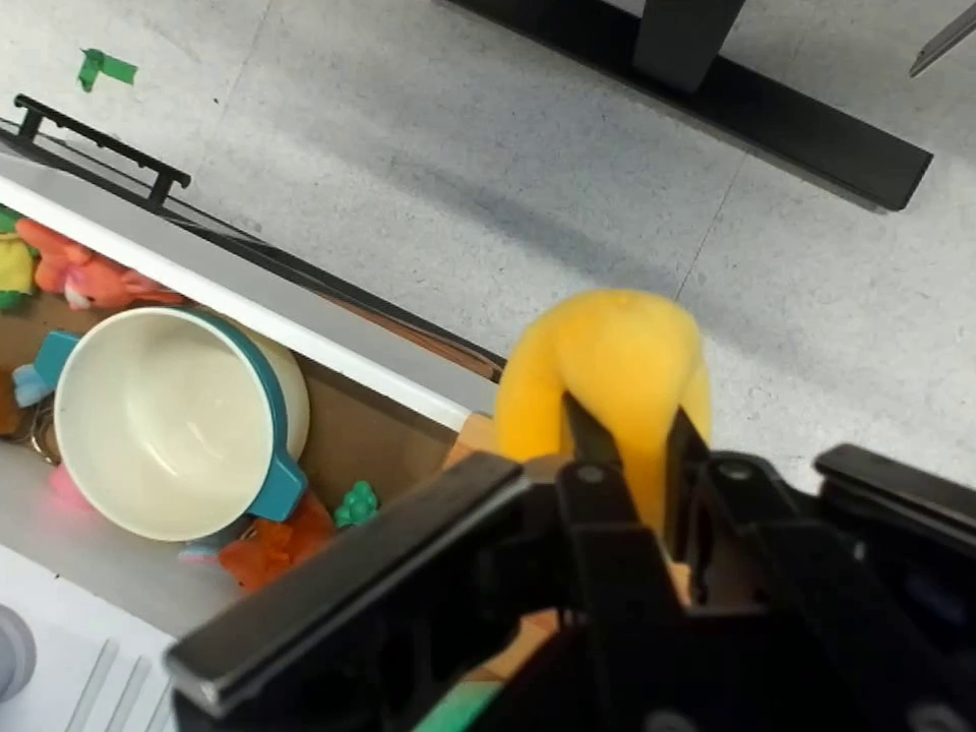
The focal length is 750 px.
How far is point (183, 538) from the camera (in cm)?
39.6
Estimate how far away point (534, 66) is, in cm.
91.5
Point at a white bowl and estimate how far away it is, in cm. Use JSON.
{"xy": [164, 423], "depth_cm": 44.4}
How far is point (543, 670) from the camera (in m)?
0.09
